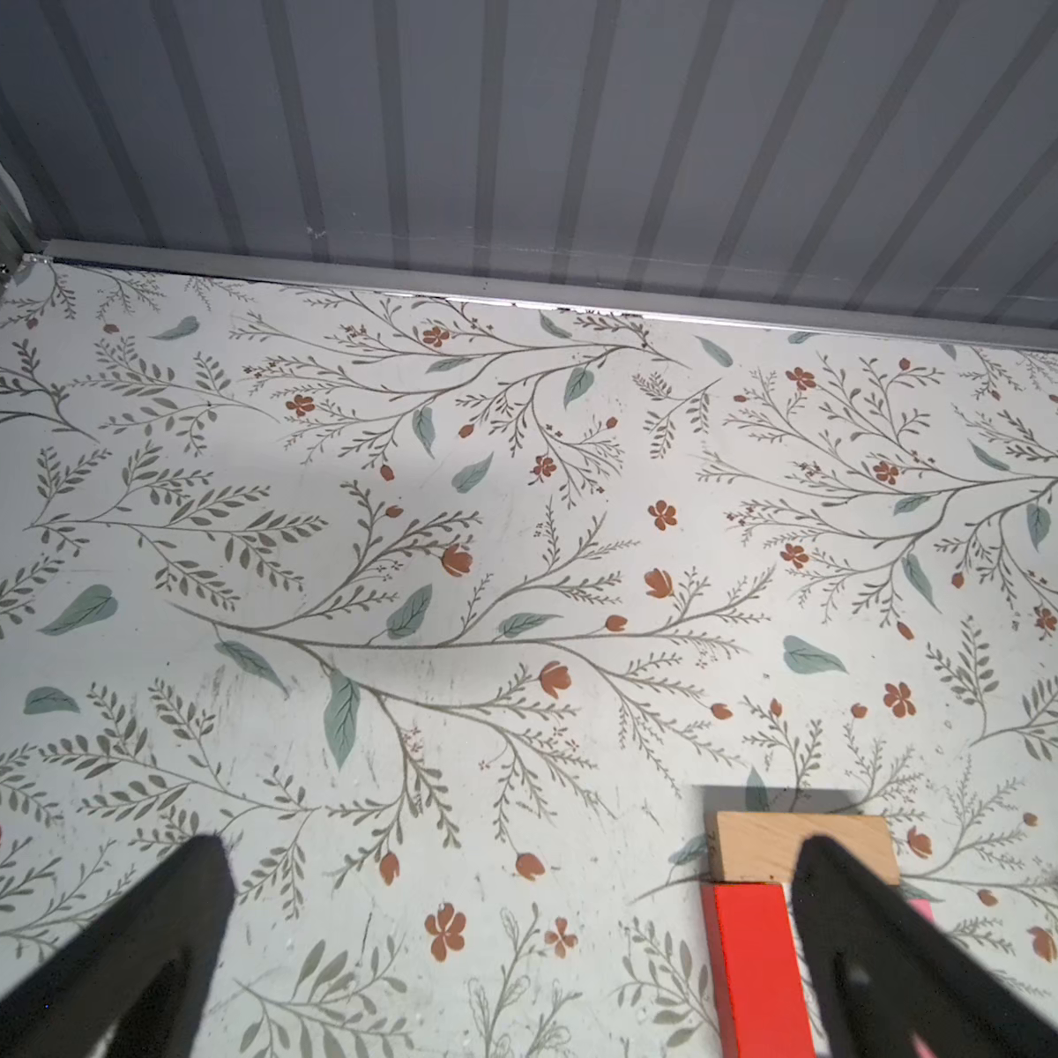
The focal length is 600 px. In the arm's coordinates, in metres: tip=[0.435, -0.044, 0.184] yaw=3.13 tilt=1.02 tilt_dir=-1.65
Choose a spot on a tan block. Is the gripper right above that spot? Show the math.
Tan block: pixel (758, 839)
Where the gripper would land: (463, 893)
Gap right in the picture: about 0.120 m
Gap up in the picture: about 0.017 m
Picture right, in the arm's axes = (cos(yaw), sin(yaw)) = (cos(3.13), sin(3.13)) = (-1.000, 0.012)
Picture up, in the arm's axes = (-sin(yaw), cos(yaw)) = (-0.012, -1.000)
Move = gap right * picture right + gap up * picture up = 0.120 * (-1.000, 0.012) + 0.017 * (-0.012, -1.000) = (-0.120, -0.016) m
Target = tip + move = (0.435, -0.044) + (-0.120, -0.016) = (0.315, -0.060) m
Distance to move = sqrt((-0.120)^2 + (-0.016)^2) = 0.121 m
Lined up (within 0.02 m)? 0.121 >= 0.02, so no
